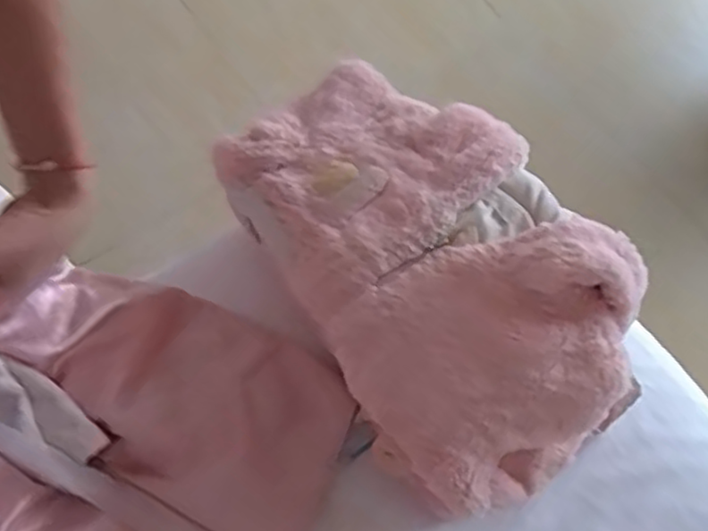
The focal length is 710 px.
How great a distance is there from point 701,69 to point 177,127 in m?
1.159

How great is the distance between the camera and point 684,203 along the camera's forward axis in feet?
4.752

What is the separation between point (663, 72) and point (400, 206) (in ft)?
4.104

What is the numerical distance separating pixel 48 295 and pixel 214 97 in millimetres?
931

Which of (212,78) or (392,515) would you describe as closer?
(392,515)

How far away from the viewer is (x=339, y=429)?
70.9 cm

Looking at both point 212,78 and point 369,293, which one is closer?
point 369,293

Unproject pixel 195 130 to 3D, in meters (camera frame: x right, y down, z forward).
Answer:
(-0.319, -0.273, 1.437)

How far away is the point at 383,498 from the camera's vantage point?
2.254 feet

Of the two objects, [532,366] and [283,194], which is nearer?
[532,366]

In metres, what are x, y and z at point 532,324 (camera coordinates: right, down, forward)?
(0.146, 0.049, 0.573)

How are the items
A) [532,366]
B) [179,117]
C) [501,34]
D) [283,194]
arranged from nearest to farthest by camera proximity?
[532,366] → [283,194] → [179,117] → [501,34]

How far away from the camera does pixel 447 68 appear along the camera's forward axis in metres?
1.595

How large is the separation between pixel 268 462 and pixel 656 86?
134.3 cm

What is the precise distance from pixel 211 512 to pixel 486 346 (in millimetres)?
298

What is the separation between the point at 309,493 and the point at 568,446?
249mm

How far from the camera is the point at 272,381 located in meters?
0.718

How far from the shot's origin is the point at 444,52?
1.606 m

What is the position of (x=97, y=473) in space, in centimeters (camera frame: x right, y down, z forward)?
(-22.4, 18.2, 62.7)

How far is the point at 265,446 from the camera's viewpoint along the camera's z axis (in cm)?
69.1

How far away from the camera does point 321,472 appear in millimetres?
691

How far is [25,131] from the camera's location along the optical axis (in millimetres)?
490

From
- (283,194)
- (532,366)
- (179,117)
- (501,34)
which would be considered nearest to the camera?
(532,366)
